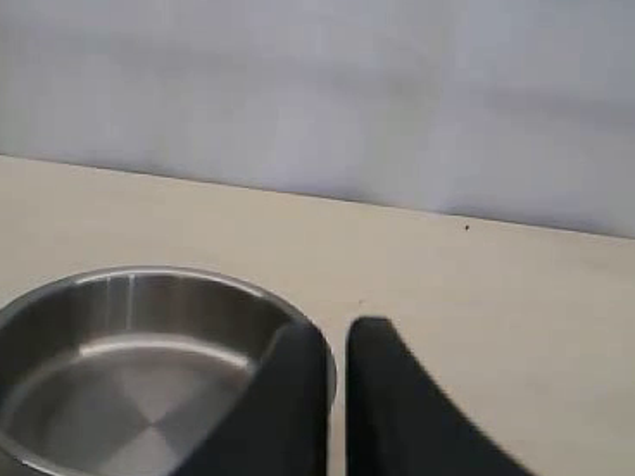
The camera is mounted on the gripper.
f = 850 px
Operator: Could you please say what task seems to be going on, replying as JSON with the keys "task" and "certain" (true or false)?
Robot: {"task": "the gripper is near a metal bowl on a table, perhaps to pick it up or place something in it", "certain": false}
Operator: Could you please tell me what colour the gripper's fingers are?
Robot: Black or dark grey
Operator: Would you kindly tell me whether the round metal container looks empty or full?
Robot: It looks empty
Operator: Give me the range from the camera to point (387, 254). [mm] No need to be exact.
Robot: 653 millimetres, roughly.
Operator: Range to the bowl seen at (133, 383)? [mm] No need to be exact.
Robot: The bowl seen at (133, 383) sits about 471 millimetres away.
